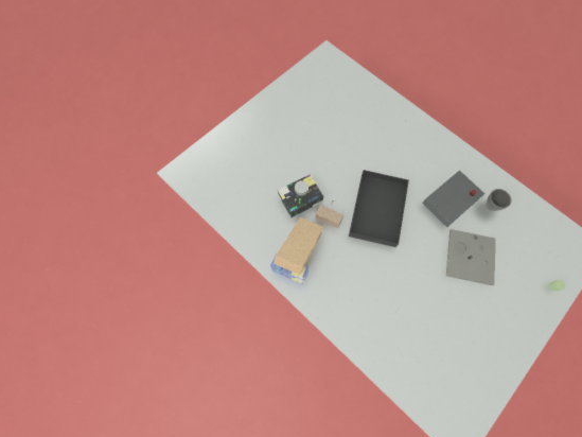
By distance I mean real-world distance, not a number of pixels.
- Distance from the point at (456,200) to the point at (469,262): 214 millimetres
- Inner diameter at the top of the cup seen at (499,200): 65 millimetres
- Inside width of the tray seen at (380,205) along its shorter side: 160 millimetres
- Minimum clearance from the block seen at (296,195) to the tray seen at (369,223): 110 millimetres
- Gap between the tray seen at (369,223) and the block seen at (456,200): 65 millimetres
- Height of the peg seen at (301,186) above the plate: 19 millimetres
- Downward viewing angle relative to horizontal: 68°
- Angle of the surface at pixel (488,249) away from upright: 89°
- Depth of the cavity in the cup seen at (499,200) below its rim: 50 millimetres
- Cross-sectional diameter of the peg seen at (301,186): 45 millimetres
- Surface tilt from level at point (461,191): 0°
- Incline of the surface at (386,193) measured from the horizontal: 0°
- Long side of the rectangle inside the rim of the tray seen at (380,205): 240 millimetres
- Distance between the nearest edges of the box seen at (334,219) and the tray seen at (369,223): 32 millimetres
